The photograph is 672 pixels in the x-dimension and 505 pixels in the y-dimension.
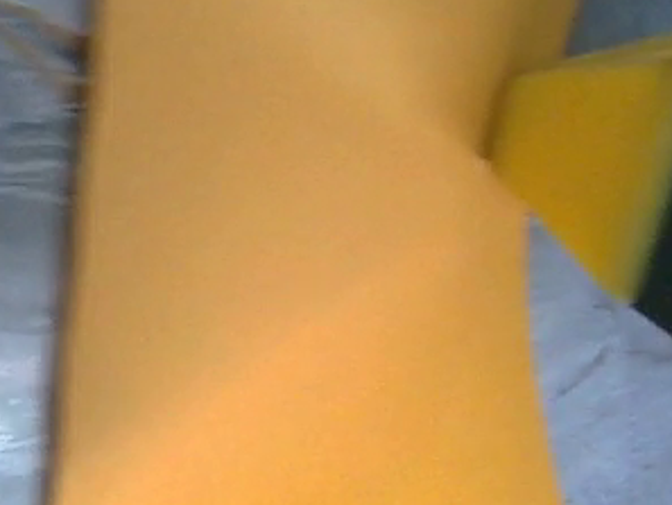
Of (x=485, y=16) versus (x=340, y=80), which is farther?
(x=485, y=16)

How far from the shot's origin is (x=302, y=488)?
145mm

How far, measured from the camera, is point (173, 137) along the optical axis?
102 millimetres

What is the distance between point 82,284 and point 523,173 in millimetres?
77

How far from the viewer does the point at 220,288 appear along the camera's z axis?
0.379 feet

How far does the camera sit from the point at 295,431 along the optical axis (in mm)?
138

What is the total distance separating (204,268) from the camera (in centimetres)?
11.2

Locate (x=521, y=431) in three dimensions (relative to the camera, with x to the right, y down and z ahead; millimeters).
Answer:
(41, 40, 201)

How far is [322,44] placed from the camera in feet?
0.378

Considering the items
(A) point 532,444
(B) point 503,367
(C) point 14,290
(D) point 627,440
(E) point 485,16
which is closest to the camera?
(C) point 14,290

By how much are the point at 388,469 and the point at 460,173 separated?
56 millimetres

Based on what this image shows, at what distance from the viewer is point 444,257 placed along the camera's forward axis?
15.4cm

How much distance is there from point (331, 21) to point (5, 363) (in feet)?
0.192

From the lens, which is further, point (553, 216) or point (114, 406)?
point (553, 216)

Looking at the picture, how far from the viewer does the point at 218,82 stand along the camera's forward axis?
0.104 meters

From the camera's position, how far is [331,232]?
0.424ft

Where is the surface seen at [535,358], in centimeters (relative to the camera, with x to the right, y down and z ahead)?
(4.3, 2.3, 19.8)

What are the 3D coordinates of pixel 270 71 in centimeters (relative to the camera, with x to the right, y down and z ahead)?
(-0.8, -2.2, 11.0)

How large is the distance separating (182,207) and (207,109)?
0.47 inches

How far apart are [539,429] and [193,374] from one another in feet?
0.377

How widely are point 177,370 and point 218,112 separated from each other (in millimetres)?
34

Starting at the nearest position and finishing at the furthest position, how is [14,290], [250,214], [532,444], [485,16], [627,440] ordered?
[14,290], [250,214], [485,16], [532,444], [627,440]

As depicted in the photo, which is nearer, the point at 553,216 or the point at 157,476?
the point at 157,476
